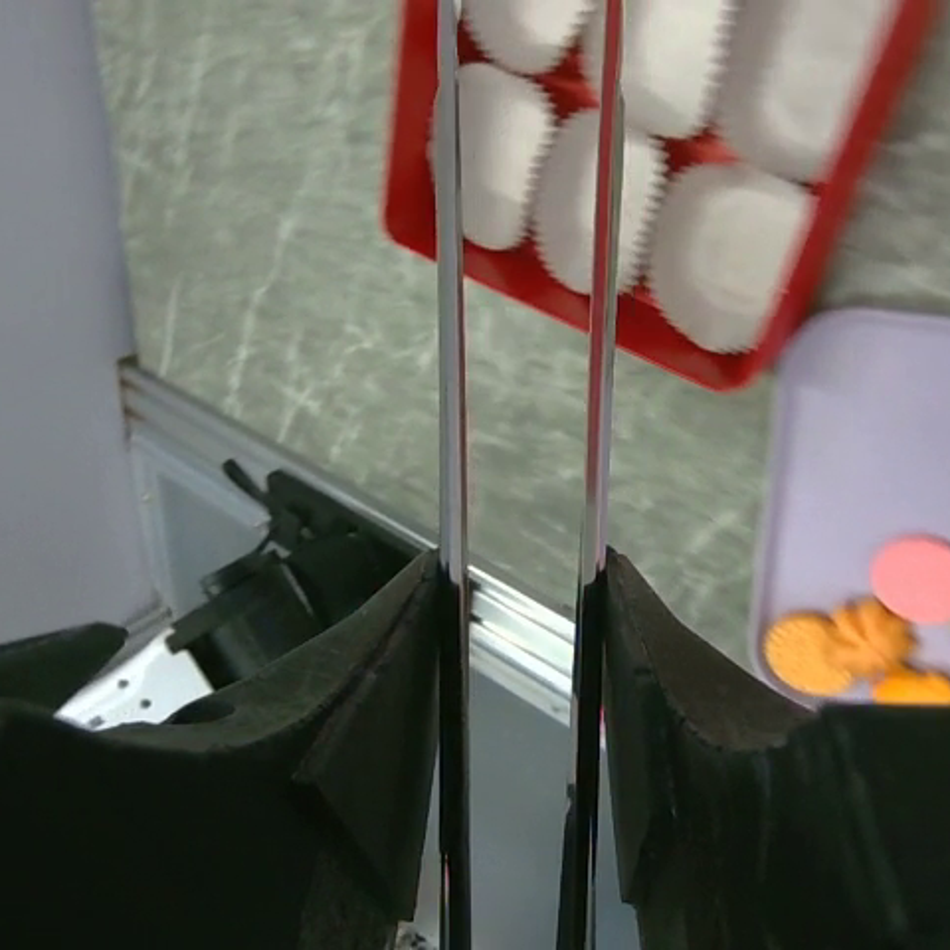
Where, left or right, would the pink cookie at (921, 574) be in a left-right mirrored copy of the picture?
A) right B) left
B)
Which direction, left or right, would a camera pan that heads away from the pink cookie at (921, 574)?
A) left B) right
A)
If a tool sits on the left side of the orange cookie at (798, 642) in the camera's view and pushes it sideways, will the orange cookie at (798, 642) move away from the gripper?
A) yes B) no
A)
